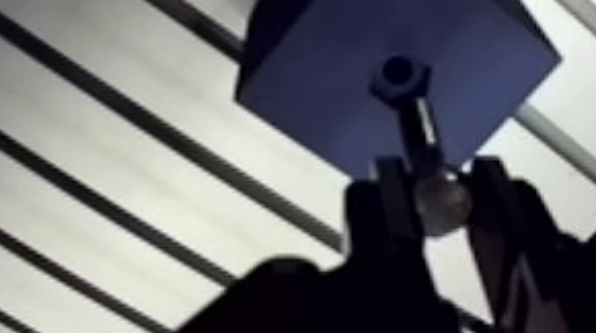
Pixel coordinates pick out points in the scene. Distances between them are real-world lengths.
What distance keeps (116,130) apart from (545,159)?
188 mm

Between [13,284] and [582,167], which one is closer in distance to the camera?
[582,167]

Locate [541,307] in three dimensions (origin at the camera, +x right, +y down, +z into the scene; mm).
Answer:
(40, 24, 125)

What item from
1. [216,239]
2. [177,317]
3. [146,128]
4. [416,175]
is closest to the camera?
[416,175]

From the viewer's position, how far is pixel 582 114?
0.325 metres

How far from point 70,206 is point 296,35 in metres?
0.170

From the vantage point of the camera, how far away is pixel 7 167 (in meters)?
0.343

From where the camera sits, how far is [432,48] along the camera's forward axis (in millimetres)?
235

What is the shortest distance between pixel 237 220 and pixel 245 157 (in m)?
0.034

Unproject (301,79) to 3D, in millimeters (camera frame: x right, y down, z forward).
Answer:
(1, -27, 240)

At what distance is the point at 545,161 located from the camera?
1.110 ft

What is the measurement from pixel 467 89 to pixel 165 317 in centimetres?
21.2

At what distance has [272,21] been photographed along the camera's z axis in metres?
0.257

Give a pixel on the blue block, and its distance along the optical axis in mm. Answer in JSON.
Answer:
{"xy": [346, 25], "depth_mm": 231}

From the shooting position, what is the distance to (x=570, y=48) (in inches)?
12.20

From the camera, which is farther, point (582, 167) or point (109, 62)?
point (582, 167)

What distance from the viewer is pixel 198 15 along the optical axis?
311mm

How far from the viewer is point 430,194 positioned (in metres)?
0.169

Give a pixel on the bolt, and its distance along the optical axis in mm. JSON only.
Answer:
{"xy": [418, 128], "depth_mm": 195}
